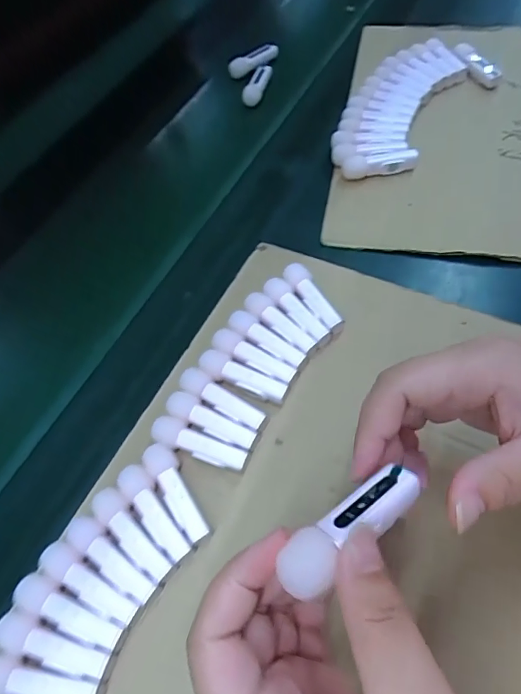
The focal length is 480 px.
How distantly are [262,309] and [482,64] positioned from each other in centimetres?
36.2

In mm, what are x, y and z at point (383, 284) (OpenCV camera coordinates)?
(94, -47, 362)

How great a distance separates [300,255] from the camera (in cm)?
38.2

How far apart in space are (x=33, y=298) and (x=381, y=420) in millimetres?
889

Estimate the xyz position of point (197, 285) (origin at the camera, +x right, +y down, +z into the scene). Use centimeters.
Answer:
(-5.0, -4.9, 38.1)

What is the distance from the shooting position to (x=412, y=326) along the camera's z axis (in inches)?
13.55

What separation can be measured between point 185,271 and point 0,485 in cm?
20.1

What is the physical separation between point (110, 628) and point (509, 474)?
209mm

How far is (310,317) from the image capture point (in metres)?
0.337

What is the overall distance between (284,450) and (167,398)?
8.4cm

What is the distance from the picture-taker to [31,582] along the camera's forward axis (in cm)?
26.1

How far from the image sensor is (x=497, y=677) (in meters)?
0.234

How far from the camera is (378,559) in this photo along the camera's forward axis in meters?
0.156

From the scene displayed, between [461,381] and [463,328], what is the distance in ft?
0.539

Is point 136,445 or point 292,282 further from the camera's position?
point 292,282

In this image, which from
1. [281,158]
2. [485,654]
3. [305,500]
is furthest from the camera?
[281,158]

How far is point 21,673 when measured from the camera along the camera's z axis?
0.238 metres

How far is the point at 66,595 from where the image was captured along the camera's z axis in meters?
0.257

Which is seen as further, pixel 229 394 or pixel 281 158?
pixel 281 158

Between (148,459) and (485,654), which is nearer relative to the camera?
(485,654)

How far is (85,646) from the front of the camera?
0.800 feet

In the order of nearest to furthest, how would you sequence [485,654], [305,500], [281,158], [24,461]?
1. [485,654]
2. [305,500]
3. [24,461]
4. [281,158]

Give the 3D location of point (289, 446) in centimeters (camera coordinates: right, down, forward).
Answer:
(1.8, 6.3, 30.3)
